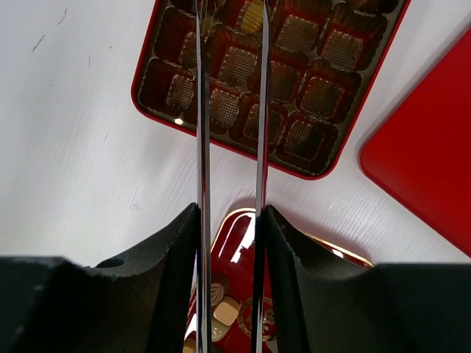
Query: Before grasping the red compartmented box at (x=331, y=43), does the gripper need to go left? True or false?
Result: False
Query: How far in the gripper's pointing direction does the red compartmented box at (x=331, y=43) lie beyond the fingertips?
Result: About 0.173 m along the axis.
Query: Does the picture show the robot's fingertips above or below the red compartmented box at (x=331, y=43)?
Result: In the picture, the robot's fingertips are below the red compartmented box at (x=331, y=43).
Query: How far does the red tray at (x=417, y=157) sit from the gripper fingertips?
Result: Distance is 0.207 m.
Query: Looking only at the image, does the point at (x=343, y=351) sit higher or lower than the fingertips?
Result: In the image, the point at (x=343, y=351) appears lower than the fingertips.
